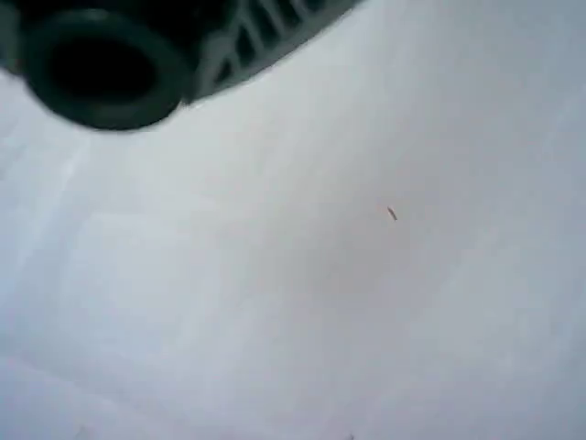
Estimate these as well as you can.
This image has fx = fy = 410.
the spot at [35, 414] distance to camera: 28.2 cm
